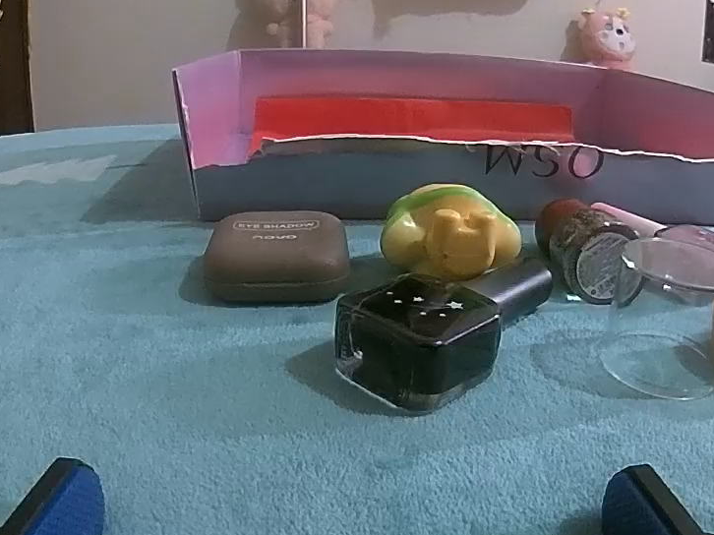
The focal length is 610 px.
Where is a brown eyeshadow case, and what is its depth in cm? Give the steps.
Position in the image: (277, 257)
Opposite edges: (203, 258), (349, 258)
Apparent size = 349 - 203 = 146 px
Real size ≈ 4.8 cm
Distance = focal length × real size / apparent size = 610 × 4.8 / 146 = 20.1 cm
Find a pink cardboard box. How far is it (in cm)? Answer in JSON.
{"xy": [681, 181], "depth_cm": 26.9}
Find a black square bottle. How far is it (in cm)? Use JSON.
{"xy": [420, 343], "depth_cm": 13.9}
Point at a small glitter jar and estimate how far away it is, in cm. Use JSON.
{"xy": [592, 255], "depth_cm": 19.5}
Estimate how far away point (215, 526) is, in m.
0.109
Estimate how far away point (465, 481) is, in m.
0.122
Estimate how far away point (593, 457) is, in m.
0.127
